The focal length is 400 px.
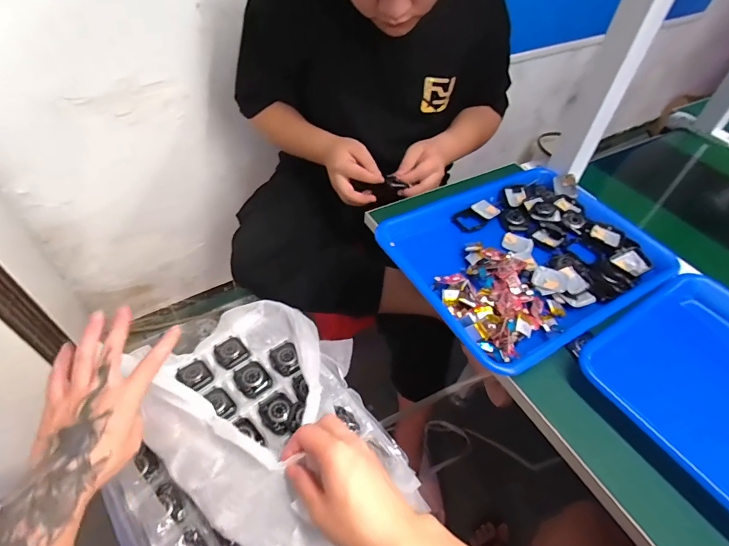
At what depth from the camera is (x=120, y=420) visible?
369 millimetres

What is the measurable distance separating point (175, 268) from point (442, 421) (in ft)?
2.757

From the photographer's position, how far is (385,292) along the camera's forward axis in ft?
2.488

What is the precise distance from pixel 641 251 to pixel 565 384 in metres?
0.227

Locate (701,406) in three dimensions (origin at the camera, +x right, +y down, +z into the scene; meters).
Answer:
(0.418, 0.166, 0.500)

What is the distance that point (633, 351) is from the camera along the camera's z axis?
1.818ft

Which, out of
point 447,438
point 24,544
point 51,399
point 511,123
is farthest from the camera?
point 511,123

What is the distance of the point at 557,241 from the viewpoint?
0.546 meters

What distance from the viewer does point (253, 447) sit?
38.9 cm

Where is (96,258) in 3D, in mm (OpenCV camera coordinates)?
(-624, -35, 938)

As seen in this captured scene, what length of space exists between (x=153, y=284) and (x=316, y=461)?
923 millimetres

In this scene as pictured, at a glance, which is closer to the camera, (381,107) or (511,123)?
(381,107)

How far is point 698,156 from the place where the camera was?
32.00 inches

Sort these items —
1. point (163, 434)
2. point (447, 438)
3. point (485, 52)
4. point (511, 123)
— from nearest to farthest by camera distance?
point (163, 434) → point (485, 52) → point (447, 438) → point (511, 123)

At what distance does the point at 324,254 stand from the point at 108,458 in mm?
545

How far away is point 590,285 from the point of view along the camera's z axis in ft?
1.601

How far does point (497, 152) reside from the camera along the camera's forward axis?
5.482 feet

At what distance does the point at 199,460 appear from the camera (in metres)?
0.412

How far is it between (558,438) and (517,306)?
0.463 ft

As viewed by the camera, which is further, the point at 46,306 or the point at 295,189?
the point at 46,306

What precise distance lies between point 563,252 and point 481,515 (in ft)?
2.408

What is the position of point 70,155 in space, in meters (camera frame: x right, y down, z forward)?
(-0.595, -0.238, 0.814)

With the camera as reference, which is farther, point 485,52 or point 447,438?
point 447,438
